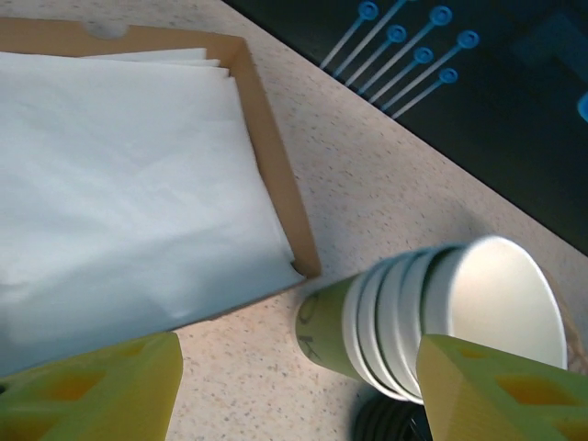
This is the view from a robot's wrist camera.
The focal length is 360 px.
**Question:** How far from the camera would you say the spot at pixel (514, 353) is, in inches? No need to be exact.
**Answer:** 8 in

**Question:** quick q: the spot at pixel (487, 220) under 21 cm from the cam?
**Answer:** no

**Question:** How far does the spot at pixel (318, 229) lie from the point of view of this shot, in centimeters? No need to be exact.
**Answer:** 35 cm

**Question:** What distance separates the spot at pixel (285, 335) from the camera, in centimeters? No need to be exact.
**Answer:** 31 cm

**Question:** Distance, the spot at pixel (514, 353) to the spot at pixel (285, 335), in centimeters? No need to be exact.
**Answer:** 17 cm

